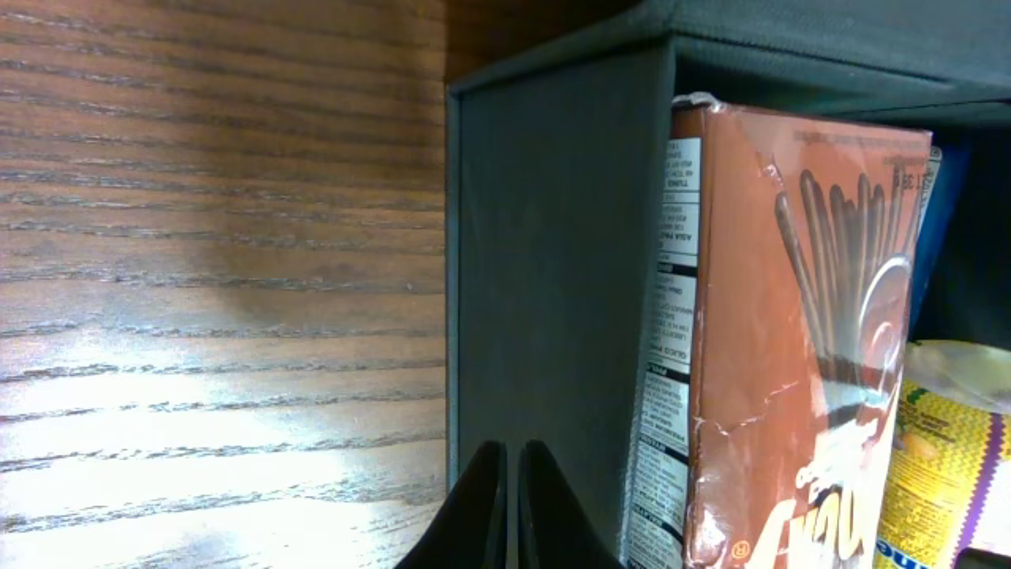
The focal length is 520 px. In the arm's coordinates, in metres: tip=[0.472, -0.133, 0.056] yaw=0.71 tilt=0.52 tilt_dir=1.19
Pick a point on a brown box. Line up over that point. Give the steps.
Brown box: at (770, 384)
Going straight down, the gripper lands at: (405, 355)
Offset right in the picture ~ 0.036 m
Offset up in the picture ~ 0.020 m (measured parallel to the ground, though from here the point appears below the landing spot)
Picture right, in the arm's axes = (cos(yaw), sin(yaw)) = (cos(0.71), sin(0.71)) = (0.758, 0.652)
Picture up, in the arm's axes = (-sin(yaw), cos(yaw)) = (-0.652, 0.758)
Move = offset right * picture right + offset up * picture up = 0.036 * (0.758, 0.652) + 0.020 * (-0.652, 0.758) = (0.014, 0.039) m
New position = tip + move = (0.472, -0.133) + (0.014, 0.039) = (0.486, -0.094) m
Distance to move = sqrt(0.014**2 + 0.039**2) = 0.041 m
Lined up already (within 0.02 m)? 0.041 >= 0.02, so no
